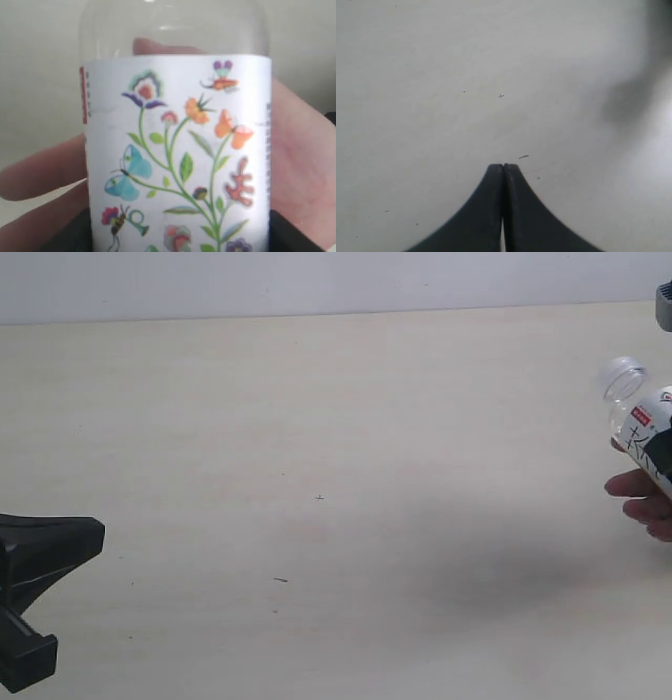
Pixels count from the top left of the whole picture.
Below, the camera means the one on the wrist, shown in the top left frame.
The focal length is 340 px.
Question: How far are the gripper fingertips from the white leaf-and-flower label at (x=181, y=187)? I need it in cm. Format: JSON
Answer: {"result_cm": 3.6}

